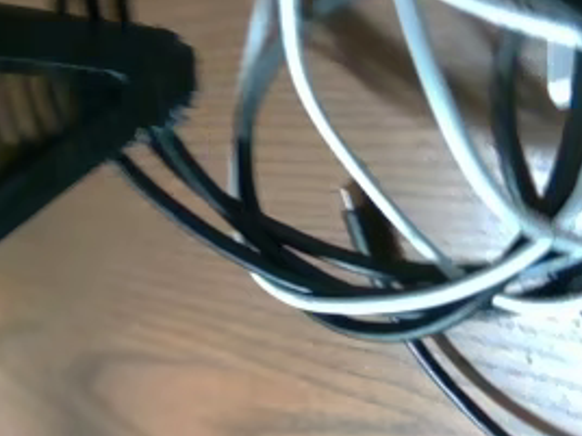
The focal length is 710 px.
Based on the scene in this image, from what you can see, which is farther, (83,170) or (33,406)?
(33,406)

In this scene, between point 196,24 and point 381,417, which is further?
point 381,417

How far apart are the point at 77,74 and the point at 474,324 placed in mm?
128

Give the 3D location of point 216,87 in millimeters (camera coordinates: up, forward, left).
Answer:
(39, 217, 23)

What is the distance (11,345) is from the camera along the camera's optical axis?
0.395 m

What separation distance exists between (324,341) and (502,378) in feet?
0.197

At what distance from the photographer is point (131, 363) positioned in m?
0.323

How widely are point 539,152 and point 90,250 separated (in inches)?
7.67

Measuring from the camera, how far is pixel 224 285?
0.259 meters

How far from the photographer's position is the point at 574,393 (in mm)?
197

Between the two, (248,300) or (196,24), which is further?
(248,300)

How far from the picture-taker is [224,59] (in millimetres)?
210

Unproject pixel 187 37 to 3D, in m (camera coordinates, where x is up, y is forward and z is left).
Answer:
(0.054, 0.214, 0.032)

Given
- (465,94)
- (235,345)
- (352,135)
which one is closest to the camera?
(465,94)

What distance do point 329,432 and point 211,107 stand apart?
0.129 m

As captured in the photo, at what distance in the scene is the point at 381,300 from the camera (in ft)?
0.515

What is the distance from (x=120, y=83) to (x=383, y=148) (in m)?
0.078

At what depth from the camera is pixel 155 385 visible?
321mm

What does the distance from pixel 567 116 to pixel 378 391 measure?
11.3 cm

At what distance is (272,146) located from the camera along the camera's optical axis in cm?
21.5

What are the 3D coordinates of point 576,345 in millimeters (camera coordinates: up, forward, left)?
(-33, 190, -73)

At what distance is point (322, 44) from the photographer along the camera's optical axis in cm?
19.1

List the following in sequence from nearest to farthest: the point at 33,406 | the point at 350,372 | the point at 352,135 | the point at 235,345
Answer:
the point at 352,135 < the point at 350,372 < the point at 235,345 < the point at 33,406
